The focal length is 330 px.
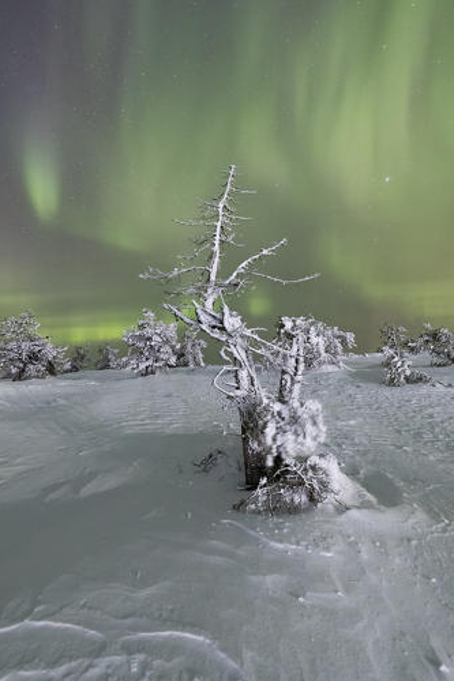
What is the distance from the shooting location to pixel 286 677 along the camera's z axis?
2.48 metres

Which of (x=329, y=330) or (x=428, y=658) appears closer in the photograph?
(x=428, y=658)

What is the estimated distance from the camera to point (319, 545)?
13.5ft

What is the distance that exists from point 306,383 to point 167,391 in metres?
8.31

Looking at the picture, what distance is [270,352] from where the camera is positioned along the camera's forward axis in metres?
6.29

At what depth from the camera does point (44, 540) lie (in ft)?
15.2

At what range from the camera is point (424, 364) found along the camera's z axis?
2575cm

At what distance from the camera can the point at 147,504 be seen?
566 cm

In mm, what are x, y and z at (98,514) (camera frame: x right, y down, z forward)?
(-2098, 2877, 5410)

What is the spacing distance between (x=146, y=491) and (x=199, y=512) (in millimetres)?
1546

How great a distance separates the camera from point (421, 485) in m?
6.00

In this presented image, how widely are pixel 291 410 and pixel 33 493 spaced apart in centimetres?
544

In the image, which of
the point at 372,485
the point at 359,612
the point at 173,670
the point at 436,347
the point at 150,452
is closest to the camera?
the point at 173,670

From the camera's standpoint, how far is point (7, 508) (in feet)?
19.7

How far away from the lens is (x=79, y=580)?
3481mm

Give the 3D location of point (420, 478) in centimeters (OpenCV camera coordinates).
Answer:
(384, 276, 631)

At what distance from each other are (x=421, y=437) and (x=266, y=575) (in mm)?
7385

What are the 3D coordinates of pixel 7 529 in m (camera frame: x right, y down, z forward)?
(-3.40, 2.95, 5.16)

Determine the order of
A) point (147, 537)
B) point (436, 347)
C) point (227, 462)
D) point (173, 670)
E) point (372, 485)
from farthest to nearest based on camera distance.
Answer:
point (436, 347), point (227, 462), point (372, 485), point (147, 537), point (173, 670)

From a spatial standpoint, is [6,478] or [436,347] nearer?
[6,478]

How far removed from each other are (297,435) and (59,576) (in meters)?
3.65

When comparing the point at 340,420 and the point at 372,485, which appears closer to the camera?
the point at 372,485

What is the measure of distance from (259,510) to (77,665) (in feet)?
9.96
